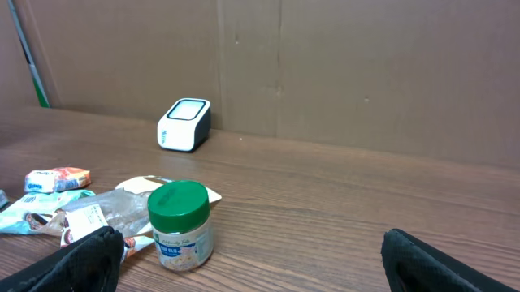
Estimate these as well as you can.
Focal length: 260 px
The green-lidded jar @ (177, 201) is at a depth of 28.5cm.
The green-lidded jar @ (177, 201) measures 6.0cm across.
At its longest, the green-lidded jar @ (177, 201) measures roughly 10.0cm.
